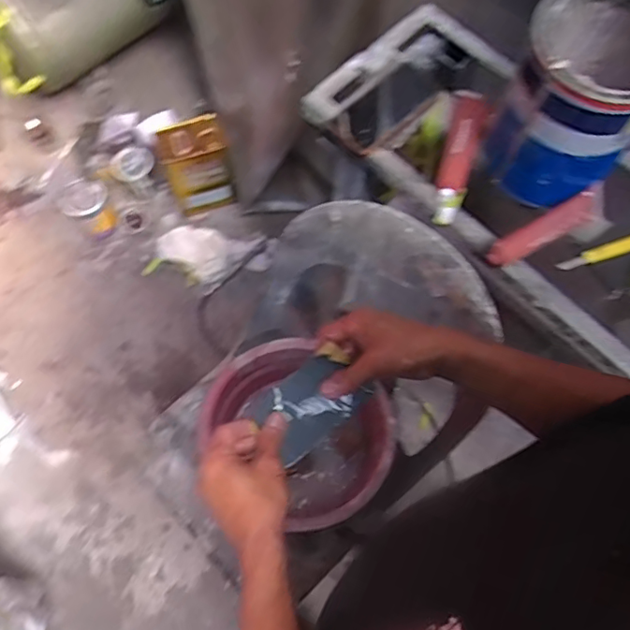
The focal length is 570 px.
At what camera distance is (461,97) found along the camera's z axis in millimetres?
858

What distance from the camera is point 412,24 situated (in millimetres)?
938

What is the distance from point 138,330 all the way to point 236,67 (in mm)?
718

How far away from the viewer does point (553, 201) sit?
2.668 feet

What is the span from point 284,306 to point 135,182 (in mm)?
865

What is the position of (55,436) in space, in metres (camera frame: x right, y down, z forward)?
(-0.658, 0.310, 1.417)

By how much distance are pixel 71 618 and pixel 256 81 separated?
1.330 meters

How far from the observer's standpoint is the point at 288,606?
1.359 feet

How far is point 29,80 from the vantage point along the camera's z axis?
5.097 feet

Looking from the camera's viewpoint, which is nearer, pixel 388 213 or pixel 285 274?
pixel 388 213

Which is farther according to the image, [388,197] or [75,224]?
[75,224]

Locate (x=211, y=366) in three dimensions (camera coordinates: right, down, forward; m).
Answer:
(-0.292, 0.147, 1.584)

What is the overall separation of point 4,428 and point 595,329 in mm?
1429

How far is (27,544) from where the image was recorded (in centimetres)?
133.9

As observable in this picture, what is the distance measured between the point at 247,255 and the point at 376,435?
0.862 metres

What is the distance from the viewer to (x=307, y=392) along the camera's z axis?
20.88 inches

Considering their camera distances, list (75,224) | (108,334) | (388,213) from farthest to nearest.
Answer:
(75,224) → (108,334) → (388,213)

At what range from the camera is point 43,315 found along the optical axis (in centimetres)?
157.1

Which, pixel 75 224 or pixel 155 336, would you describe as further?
pixel 75 224

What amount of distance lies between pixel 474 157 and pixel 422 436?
855 millimetres

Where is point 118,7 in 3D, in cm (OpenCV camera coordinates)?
(-55.2, -85.7, 165.3)

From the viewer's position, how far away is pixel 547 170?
2.443ft

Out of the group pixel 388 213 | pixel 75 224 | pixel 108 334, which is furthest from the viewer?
pixel 75 224
